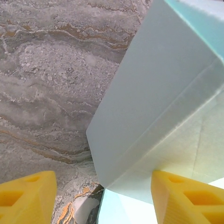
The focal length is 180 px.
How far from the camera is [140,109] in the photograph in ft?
0.265

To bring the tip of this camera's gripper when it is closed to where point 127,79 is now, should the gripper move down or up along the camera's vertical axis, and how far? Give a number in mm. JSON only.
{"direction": "up", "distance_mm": 51}

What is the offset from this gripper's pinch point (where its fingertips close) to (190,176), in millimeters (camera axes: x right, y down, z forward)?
(47, 0, 9)

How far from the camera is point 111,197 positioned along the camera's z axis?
0.469ft

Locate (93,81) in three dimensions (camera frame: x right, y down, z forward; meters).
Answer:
(-0.017, -0.028, 0.169)

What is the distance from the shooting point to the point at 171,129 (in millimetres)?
69

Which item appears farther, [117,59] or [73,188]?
[117,59]

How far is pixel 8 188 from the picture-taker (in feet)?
0.224

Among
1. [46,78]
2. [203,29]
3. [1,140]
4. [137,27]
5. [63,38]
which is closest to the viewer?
[203,29]

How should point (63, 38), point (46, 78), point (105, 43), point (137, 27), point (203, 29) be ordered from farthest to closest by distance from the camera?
1. point (137, 27)
2. point (105, 43)
3. point (63, 38)
4. point (46, 78)
5. point (203, 29)

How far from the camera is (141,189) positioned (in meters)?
0.115

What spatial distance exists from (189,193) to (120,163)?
0.036 meters

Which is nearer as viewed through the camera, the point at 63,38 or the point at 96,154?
the point at 96,154

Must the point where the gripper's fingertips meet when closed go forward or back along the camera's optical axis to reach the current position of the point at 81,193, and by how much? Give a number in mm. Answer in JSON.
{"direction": "forward", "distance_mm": 40}

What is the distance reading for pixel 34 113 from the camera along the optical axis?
0.425 ft

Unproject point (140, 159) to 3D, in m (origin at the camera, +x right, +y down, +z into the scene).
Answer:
(0.013, 0.022, 0.085)

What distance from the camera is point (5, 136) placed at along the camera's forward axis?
0.376 ft

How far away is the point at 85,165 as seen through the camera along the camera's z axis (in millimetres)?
140

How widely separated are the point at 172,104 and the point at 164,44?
0.075 feet

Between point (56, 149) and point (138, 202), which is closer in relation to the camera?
point (56, 149)

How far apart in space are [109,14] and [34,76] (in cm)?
12.6

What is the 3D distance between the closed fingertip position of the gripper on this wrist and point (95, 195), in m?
0.054

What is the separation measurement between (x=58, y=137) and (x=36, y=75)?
50mm

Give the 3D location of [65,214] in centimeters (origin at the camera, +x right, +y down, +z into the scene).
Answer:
(-3.2, 7.0, 12.2)

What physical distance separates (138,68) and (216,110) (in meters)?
0.037

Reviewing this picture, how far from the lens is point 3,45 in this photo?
5.15 inches

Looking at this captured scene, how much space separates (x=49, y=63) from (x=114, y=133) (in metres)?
0.088
